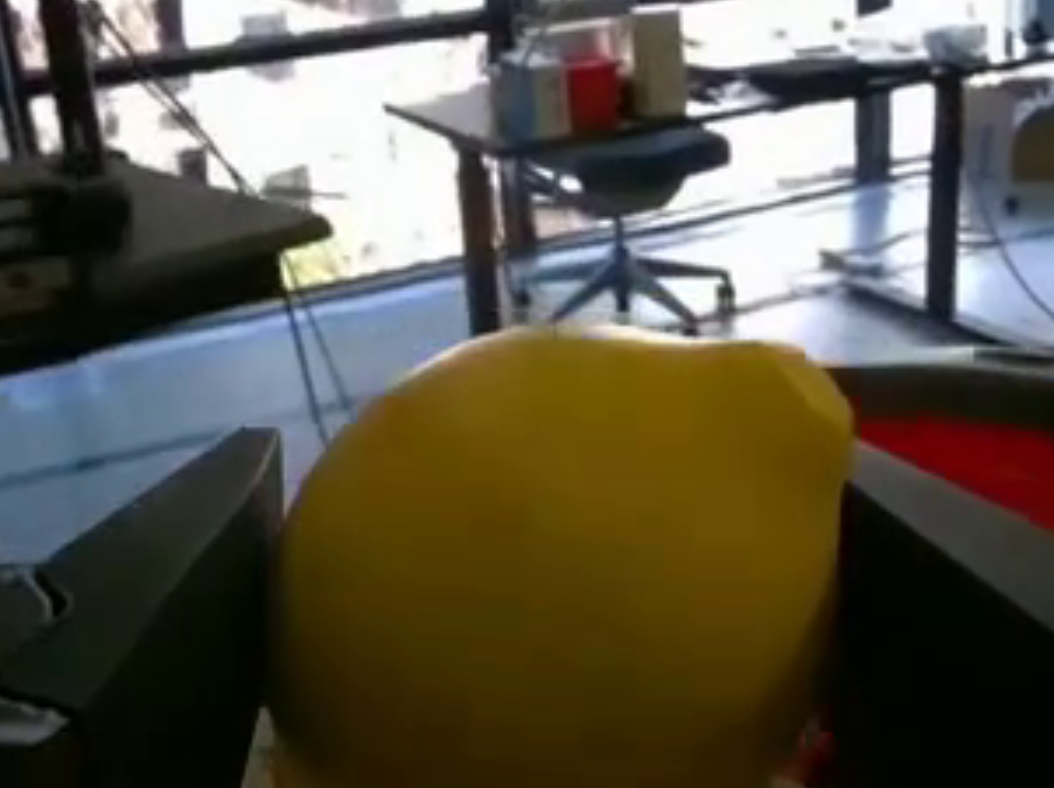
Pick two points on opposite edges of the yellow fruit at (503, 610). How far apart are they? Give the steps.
True size ~ 4.0 cm
Opposite edges: (278, 593), (823, 636)
Size in pixels = sqrt((823 - 278)**2 + (636 - 593)**2) = 547 px
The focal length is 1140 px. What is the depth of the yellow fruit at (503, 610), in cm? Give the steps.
Distance = focal length * true size / size in pixels = 1140 * 4.0 / 547 = 8.3 cm
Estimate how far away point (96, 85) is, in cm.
130.1
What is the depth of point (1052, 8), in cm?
452.6
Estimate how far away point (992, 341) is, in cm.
293.7
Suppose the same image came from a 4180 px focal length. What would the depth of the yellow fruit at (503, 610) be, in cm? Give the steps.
Distance = focal length * true size / size in pixels = 4180 * 4.0 / 547 = 30.6 cm
